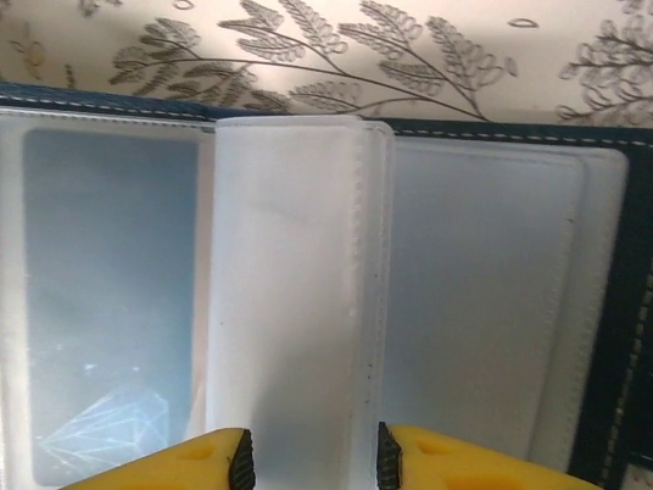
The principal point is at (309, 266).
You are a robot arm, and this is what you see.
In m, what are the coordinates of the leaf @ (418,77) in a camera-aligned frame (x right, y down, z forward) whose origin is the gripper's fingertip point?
(0.022, -0.076, 0.008)
